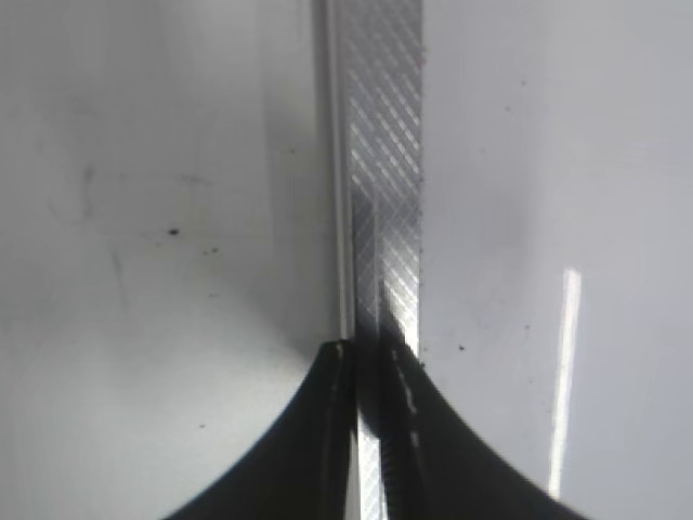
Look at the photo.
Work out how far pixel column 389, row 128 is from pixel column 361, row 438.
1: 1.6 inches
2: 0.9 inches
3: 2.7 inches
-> 3
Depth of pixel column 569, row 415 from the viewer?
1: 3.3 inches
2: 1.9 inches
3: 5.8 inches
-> 3
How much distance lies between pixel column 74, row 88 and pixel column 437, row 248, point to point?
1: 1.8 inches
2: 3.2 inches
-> 2
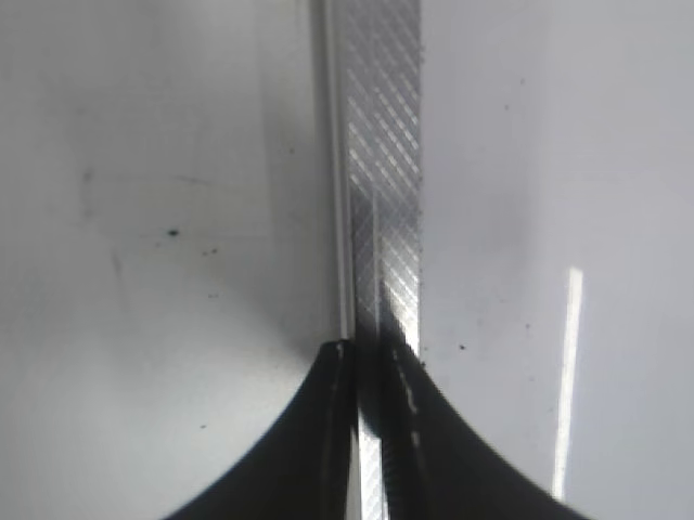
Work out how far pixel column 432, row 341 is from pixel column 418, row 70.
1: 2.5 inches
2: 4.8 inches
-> 1
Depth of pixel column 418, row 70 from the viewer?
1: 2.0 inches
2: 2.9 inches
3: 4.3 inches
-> 3
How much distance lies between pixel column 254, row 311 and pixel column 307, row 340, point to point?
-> 0.6 inches
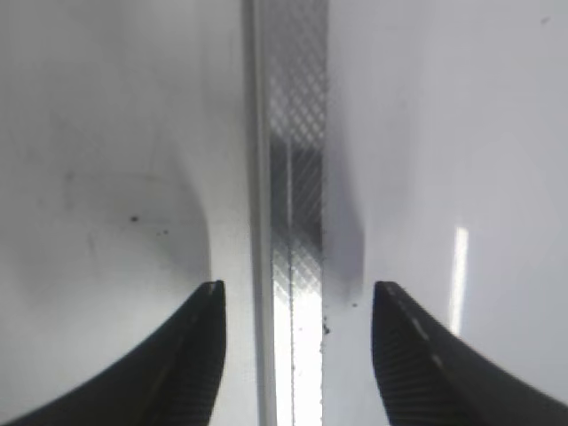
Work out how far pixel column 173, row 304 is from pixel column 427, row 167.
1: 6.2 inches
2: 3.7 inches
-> 2
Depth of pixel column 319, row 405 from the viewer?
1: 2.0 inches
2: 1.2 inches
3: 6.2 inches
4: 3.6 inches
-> 3
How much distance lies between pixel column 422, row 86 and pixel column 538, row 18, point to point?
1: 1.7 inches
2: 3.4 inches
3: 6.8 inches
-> 1
